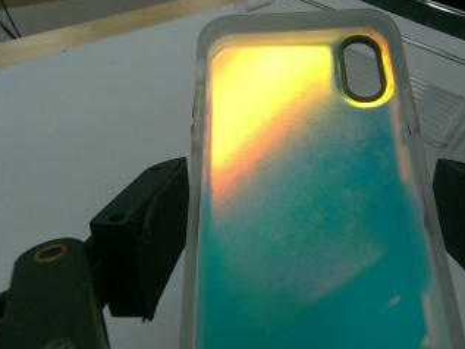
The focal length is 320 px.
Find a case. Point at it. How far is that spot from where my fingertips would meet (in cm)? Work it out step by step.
Where the fingertips would meet: at (305, 178), depth ≈ 11.2 cm
Case: at (317, 266), depth ≈ 8.0 cm
Ahead = object depth - fingertip depth = 8.0 - 11.2 = -3.2 cm
Right of the fingertips ≈ 0.0 cm
Down from the fingertips ≈ 2.2 cm
Total distance = √(ahead² + right² + down²) = √((-3.2)² + 0.0² + 2.2²) = 3.9 cm
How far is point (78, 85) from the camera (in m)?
0.286
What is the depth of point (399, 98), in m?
0.093
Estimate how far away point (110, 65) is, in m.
0.313
